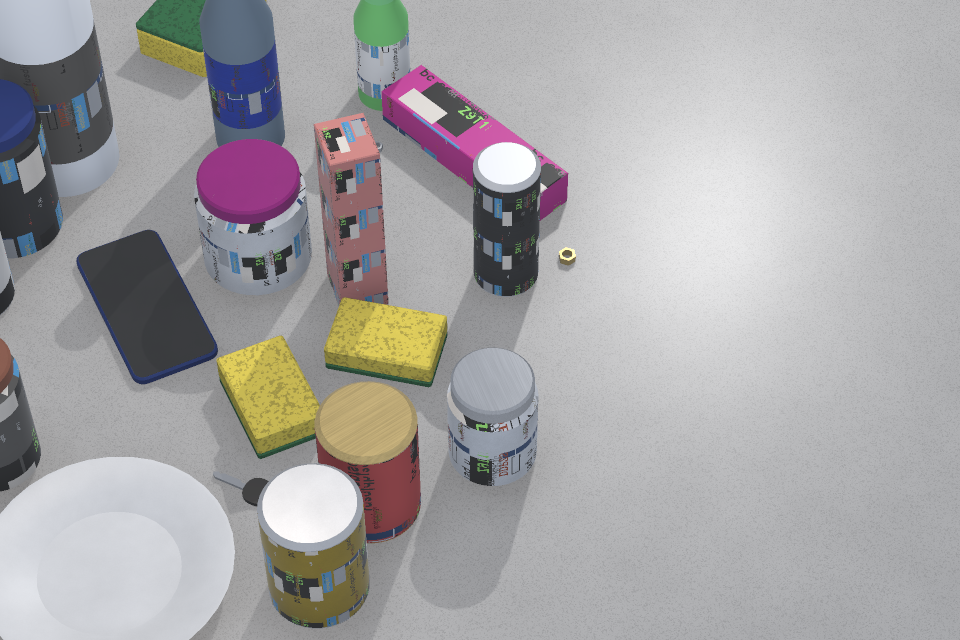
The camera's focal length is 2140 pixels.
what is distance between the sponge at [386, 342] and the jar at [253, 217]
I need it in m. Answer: 0.14
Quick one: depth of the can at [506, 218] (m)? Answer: 1.67
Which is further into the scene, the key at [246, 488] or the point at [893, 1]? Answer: point at [893, 1]
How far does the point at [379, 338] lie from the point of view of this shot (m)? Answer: 1.69
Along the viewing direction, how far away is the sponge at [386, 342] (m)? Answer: 1.68
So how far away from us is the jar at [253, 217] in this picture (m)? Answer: 1.67
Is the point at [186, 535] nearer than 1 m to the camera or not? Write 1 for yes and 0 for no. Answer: 0
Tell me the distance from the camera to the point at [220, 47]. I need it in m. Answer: 1.74
